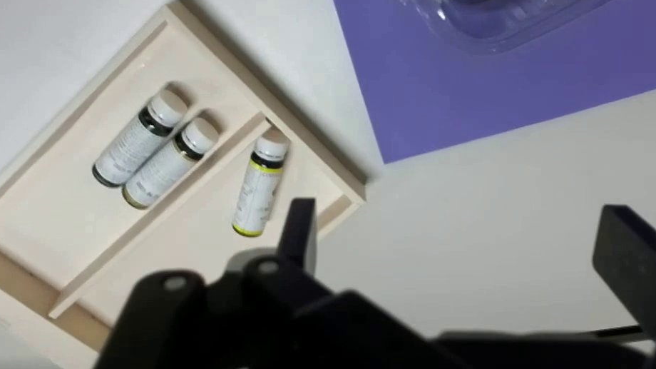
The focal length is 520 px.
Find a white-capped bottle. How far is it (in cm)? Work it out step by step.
Position in the image: (173, 160)
Opposite edges: (129, 203), (211, 125)
Apparent size = √((211 - 129)² + (203 - 125)²) = 113 px
Physical size ≈ 8.2 cm
Distance = focal length · physical size / apparent size = 520 · 8.2 / 113 = 37.7 cm
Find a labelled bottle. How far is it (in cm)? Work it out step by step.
Position in the image: (145, 134)
Opposite edges: (100, 183), (178, 97)
Apparent size = √((178 - 100)² + (183 - 97)²) = 116 px
Physical size ≈ 8.3 cm
Distance = focal length · physical size / apparent size = 520 · 8.3 / 116 = 37.2 cm
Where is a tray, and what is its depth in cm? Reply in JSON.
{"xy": [46, 252], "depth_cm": 40.4}
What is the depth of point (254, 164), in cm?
36.1
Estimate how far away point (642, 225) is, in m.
0.140
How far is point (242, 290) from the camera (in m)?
0.111
